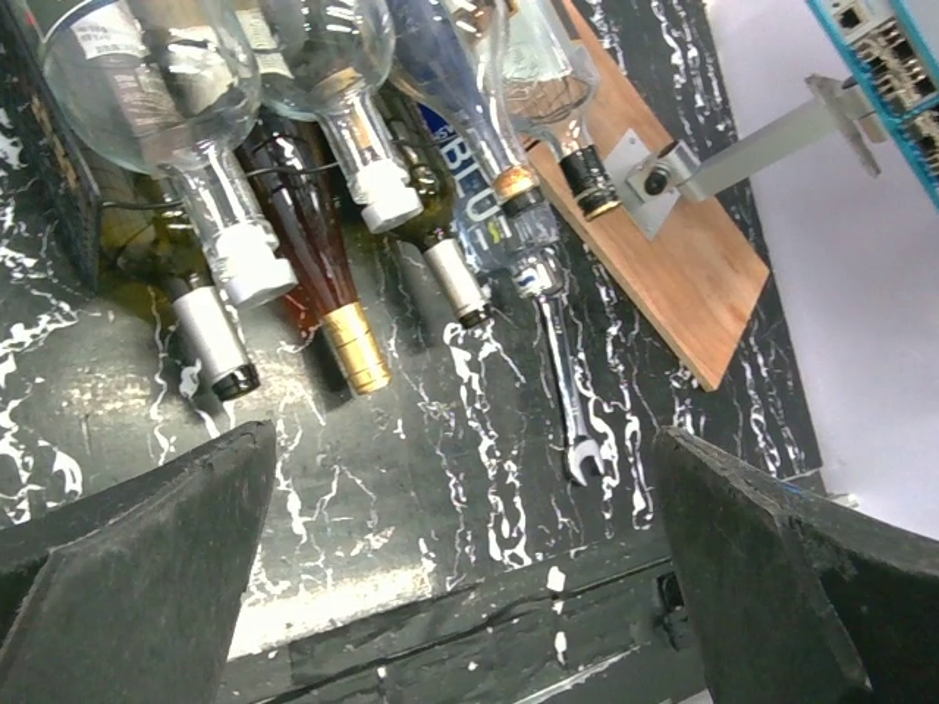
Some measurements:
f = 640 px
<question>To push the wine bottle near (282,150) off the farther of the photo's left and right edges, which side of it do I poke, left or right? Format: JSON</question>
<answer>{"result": "left"}</answer>
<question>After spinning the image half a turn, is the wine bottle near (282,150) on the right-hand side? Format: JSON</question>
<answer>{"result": "yes"}</answer>
